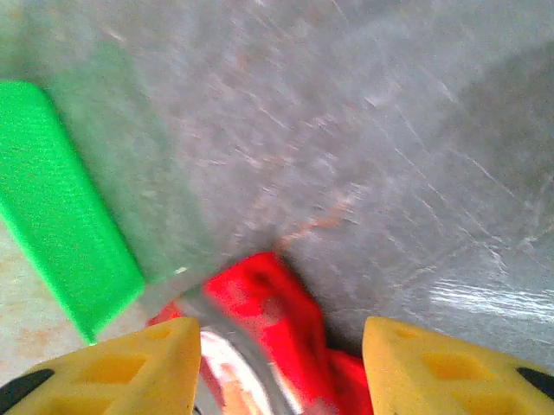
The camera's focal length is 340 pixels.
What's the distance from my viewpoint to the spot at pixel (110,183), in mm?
392 millimeters.

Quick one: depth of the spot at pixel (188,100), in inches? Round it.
8 inches.

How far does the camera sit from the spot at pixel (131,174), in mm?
331 millimeters.

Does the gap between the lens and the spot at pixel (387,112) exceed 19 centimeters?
No.

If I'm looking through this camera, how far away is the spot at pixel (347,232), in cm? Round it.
16 centimeters.

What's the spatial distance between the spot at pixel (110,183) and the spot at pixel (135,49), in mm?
211 millimeters.

